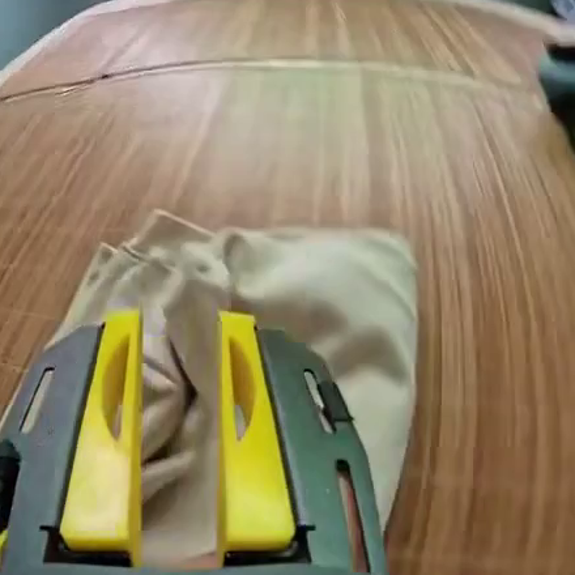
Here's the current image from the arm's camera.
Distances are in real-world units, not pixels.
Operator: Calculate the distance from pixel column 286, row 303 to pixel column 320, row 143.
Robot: roughly 306 mm
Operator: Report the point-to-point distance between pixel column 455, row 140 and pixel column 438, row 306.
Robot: roughly 303 mm
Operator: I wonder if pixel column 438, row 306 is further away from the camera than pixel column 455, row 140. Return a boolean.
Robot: false
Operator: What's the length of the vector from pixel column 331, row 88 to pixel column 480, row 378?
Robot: roughly 504 mm
